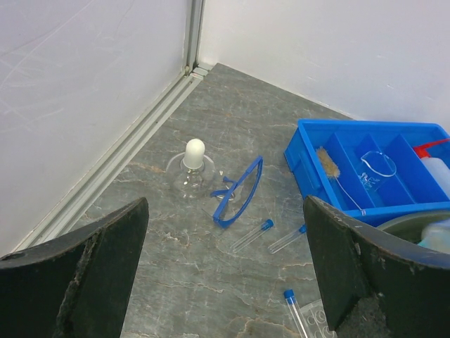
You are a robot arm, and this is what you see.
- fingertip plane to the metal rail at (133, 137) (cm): 31
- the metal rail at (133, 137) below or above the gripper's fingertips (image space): above
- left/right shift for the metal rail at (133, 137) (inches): 7 left
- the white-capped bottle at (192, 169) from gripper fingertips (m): 0.27
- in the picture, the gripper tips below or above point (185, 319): above
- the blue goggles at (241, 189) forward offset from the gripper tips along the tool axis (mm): 204
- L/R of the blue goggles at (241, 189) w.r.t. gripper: right
